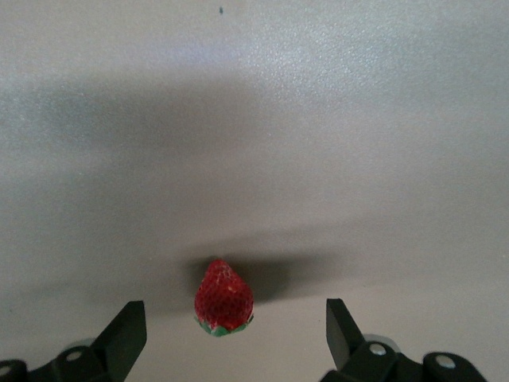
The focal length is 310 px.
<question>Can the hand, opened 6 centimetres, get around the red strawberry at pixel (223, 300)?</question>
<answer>yes</answer>
